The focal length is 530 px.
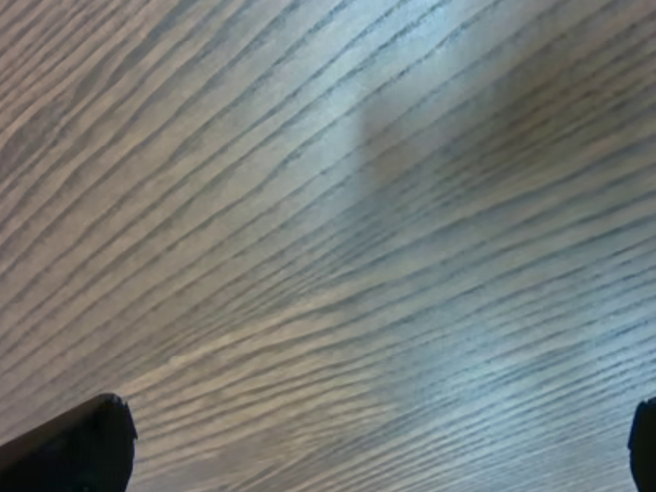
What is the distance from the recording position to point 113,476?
0.095m

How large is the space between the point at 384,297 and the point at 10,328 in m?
0.192

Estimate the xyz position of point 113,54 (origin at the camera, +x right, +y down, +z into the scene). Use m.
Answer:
(-0.081, -0.073, 0.209)

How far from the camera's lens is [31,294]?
0.881ft

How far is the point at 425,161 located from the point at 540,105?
0.044 m

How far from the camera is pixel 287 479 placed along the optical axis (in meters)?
0.273

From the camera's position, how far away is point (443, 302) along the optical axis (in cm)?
21.2

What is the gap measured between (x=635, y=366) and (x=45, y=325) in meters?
0.269

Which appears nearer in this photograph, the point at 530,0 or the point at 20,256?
the point at 530,0

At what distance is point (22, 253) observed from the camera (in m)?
0.260

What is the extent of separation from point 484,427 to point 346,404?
0.062 meters

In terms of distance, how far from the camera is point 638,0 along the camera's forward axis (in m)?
0.154

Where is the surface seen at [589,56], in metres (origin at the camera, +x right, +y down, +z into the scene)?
(0.086, -0.062, 0.164)

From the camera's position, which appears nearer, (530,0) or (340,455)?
(530,0)

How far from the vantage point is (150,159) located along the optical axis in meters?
0.223

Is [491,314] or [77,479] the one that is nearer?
[77,479]

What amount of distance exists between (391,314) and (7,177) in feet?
0.582

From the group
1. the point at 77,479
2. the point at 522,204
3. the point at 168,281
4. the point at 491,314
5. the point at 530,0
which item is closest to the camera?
the point at 77,479

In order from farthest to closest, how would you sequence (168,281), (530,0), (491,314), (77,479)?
(168,281) → (491,314) → (530,0) → (77,479)

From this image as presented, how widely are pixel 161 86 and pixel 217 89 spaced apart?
23 millimetres

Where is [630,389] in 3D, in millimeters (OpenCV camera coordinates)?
(123, 58, 205)

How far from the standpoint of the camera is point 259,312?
23.8 centimetres

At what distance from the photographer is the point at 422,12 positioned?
173 mm
